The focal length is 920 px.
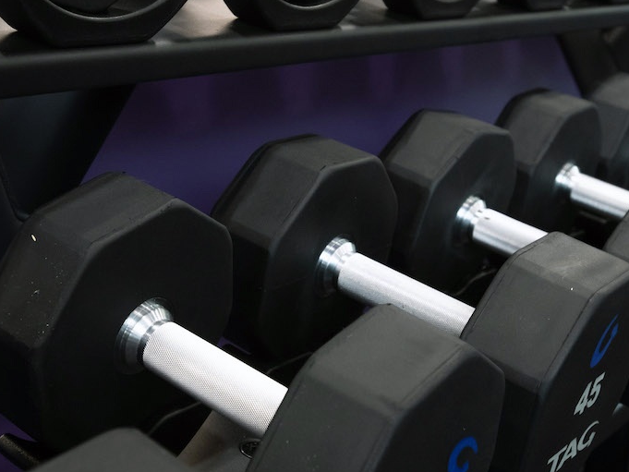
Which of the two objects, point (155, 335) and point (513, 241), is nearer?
point (155, 335)

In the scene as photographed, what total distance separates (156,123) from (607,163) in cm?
57

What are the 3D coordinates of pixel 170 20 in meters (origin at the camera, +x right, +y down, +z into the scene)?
(-0.11, -0.16, 0.67)

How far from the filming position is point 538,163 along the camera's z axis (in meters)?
1.03

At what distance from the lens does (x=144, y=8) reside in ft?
1.94

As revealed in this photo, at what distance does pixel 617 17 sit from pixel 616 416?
58 centimetres

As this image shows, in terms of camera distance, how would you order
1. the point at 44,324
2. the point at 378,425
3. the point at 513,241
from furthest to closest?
the point at 513,241 > the point at 44,324 > the point at 378,425

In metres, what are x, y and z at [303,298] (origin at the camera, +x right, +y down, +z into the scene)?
(-0.01, 0.05, 0.77)

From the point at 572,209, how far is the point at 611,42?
464mm

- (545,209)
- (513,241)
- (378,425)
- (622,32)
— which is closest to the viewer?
(378,425)

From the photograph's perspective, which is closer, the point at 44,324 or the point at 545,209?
the point at 44,324

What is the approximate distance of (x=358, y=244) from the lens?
2.63 ft

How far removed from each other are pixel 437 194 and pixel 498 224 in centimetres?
7

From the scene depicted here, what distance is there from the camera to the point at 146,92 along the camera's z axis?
2.91 feet

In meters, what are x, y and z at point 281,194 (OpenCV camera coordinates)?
(-0.03, -0.03, 0.75)

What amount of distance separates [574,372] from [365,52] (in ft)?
1.07

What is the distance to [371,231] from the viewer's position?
810 millimetres

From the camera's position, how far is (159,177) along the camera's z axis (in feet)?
2.99

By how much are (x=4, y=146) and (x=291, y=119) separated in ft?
1.38

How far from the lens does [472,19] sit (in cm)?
93

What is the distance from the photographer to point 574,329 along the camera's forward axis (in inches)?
24.6

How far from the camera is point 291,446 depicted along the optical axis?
1.63 ft

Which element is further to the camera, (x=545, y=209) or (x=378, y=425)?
(x=545, y=209)
